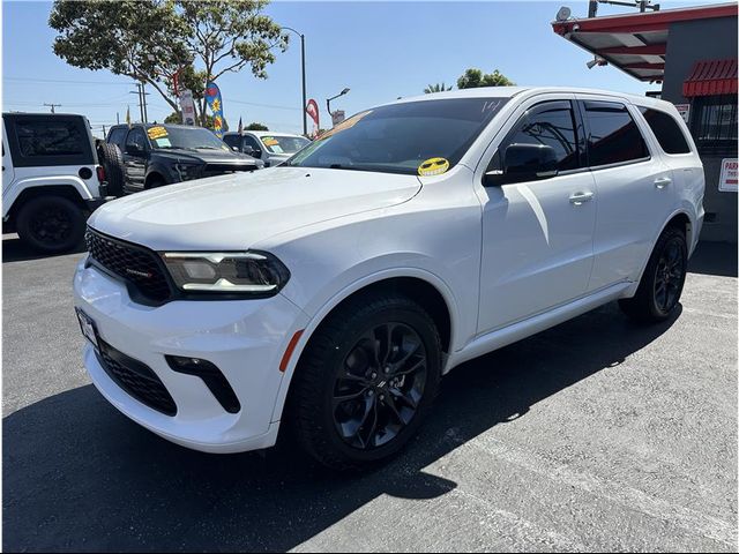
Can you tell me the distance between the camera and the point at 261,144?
44.0ft

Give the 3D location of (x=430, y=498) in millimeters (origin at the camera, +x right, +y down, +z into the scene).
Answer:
(265, 967, 2383)

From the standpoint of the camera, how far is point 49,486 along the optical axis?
98.0 inches

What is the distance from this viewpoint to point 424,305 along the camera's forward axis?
2713mm

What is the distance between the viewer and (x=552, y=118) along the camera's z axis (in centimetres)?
336

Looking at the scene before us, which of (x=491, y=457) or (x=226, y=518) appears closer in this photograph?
(x=226, y=518)

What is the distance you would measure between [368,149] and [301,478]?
1885 millimetres

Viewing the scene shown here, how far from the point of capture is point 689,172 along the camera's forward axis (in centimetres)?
446

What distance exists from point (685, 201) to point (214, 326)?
13.0 ft

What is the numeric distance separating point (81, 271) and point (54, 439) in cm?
90

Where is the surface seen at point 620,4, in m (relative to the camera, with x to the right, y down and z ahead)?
(4.79, -5.21, 10.39)

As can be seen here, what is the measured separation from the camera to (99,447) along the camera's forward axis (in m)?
2.79

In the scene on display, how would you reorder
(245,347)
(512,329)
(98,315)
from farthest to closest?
(512,329) → (98,315) → (245,347)

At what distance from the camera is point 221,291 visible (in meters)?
2.09

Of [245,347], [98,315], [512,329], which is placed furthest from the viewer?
[512,329]

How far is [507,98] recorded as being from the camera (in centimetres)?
316

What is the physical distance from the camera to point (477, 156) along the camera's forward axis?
9.30 feet

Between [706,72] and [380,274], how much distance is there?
29.6 ft

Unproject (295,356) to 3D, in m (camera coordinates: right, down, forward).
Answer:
(-0.29, 0.31, 2.12)

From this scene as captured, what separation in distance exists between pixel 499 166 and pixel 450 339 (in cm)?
96

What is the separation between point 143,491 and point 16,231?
22.0 ft

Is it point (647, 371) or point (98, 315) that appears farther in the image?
point (647, 371)

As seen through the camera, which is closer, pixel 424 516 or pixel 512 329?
pixel 424 516
